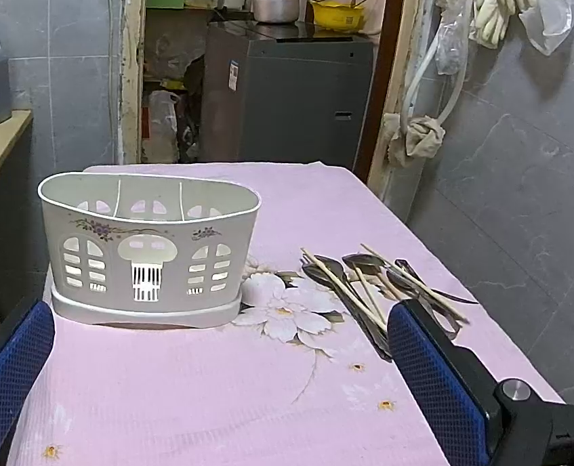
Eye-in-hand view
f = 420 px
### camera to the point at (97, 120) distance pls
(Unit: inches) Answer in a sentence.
From the viewpoint of this photo, the point at (97, 120) is 33.2 inches away.

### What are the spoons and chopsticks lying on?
A table with a pink floral cover

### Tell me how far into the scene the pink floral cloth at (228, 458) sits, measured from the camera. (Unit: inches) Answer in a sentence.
The pink floral cloth at (228, 458) lies at roughly 10.9 inches from the camera.

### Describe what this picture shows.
A white plastic utensil basket with divided sections stands on a table with a pink floral cover, beside a loose pile of spoons and chopsticks, with blue-padded gripper fingers at the edges and grey tiled walls behind.

